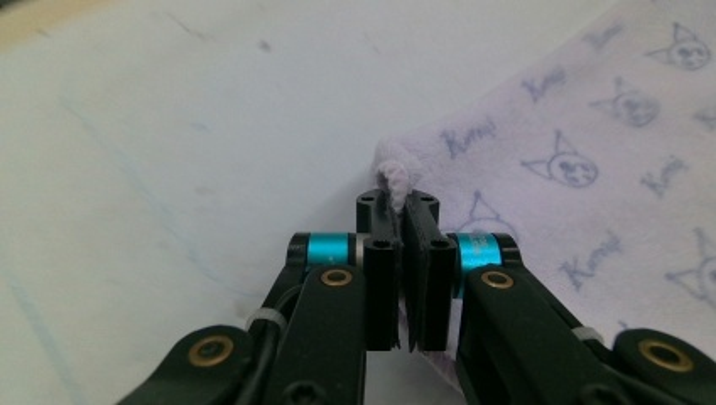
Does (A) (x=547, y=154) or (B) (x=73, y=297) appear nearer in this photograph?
(B) (x=73, y=297)

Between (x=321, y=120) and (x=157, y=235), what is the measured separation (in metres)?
0.084

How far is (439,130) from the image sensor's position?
16.1 cm

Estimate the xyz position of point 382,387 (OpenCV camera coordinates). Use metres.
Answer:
(0.008, 0.060, 0.118)

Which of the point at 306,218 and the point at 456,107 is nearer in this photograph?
the point at 306,218

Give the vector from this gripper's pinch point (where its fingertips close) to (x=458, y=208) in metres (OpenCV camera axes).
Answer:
(0.027, -0.005, 0.022)

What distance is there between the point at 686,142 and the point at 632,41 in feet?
0.221

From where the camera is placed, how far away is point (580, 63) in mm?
186

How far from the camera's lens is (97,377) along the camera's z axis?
0.394 feet

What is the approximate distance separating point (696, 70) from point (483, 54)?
0.101m

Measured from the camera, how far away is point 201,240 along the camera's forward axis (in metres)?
0.143

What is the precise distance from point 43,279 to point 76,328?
0.085 feet

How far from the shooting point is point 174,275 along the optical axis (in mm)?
136

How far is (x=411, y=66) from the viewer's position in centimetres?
18.6

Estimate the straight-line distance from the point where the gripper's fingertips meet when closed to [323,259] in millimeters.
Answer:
34

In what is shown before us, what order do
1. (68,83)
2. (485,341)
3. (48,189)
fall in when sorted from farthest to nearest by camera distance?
(68,83), (48,189), (485,341)

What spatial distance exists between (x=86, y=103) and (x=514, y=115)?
0.667 ft

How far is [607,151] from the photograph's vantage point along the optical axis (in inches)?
6.22

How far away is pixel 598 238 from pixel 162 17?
241 millimetres

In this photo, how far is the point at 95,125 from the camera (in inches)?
6.69

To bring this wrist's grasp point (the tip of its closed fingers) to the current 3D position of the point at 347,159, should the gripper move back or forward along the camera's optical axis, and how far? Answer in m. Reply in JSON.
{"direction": "forward", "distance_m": 0.046}

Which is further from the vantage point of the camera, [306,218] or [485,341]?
[306,218]

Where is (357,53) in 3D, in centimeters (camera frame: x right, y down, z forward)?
(-0.1, -7.8, 19.1)

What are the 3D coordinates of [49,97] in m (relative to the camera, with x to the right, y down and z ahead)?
(-0.152, -0.052, 0.179)

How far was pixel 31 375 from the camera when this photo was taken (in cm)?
12.1

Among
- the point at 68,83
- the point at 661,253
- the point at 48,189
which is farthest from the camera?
the point at 68,83

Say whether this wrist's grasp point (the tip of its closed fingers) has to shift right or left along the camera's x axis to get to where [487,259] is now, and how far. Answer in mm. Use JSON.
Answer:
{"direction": "right", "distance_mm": 19}
